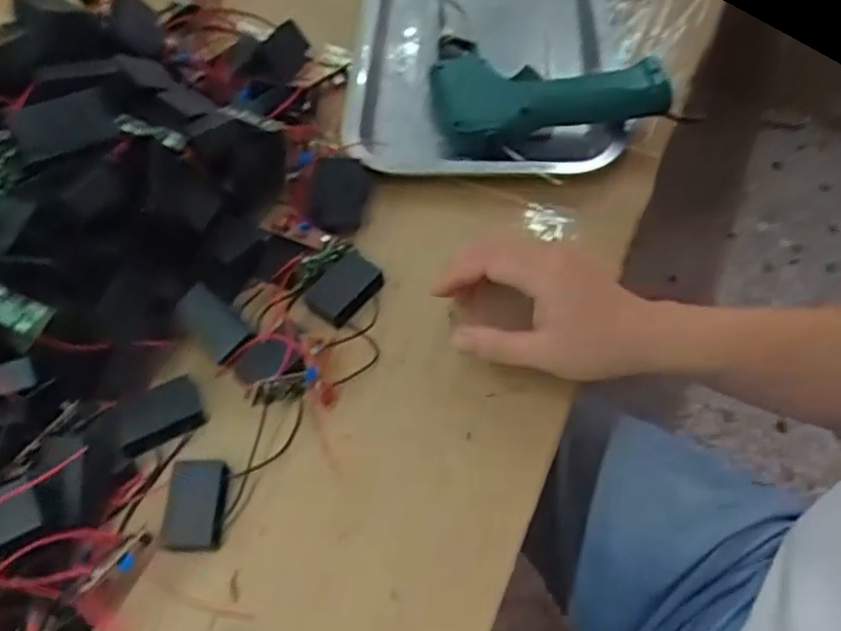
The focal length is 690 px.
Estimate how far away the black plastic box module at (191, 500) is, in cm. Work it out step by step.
Edge pixels: (201, 459), (188, 552)
Actual size ≈ 5.2 cm
Size in pixels = √((201 − 188)² + (552 − 459)²) = 94 px
Distance from the camera = focal length × actual size / size in pixels = 690 × 5.2 / 94 = 38.2 cm
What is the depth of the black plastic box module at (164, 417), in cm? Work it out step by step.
Edge pixels: (120, 435), (202, 398)
Actual size ≈ 5.3 cm
Size in pixels = √((202 − 120)² + (435 − 398)²) = 90 px
Distance from the camera = focal length × actual size / size in pixels = 690 × 5.3 / 90 = 40.6 cm
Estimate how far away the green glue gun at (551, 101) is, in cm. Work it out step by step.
Edge pixels: (431, 94), (671, 104)
Actual size ≈ 17.9 cm
Size in pixels = √((671 − 431)² + (104 − 94)²) = 240 px
Distance from the camera = focal length × actual size / size in pixels = 690 × 17.9 / 240 = 51.5 cm
